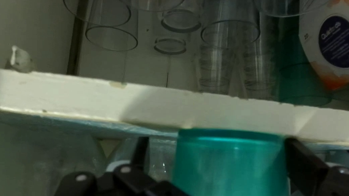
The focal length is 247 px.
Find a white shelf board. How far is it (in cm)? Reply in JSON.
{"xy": [85, 98], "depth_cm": 13.2}
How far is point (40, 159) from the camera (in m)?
0.220
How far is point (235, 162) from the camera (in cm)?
14.0
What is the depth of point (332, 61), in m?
0.317
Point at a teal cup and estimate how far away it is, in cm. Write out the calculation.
Position in the image: (229, 165)
Opposite edges: (174, 165), (286, 165)
Apparent size = 286 - 174 = 112 px
Physical size: about 6.8 cm
Depth = focal length * physical size / apparent size = 247 * 6.8 / 112 = 15.0 cm
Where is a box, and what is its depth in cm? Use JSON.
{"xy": [341, 44], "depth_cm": 29.3}
